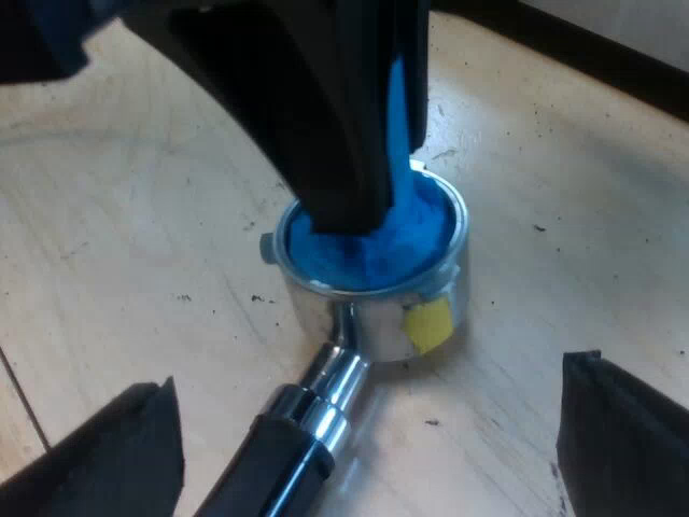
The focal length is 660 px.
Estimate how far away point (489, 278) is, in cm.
23.1
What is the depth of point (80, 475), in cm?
7.6
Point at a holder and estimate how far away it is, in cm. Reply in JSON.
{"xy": [377, 312], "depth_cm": 18.2}
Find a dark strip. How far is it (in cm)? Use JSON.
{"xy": [603, 65], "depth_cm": 28.7}
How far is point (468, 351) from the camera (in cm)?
21.4
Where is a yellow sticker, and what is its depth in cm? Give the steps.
Pixel: (427, 323)
Edge pixels: (406, 335), (452, 315)
Size in pixels = √((452 - 406)² + (335 - 315)²) = 50 px
Actual size ≈ 1.5 cm
Depth = focal length · actual size / size in pixels = 660 · 1.5 / 50 = 19.8 cm
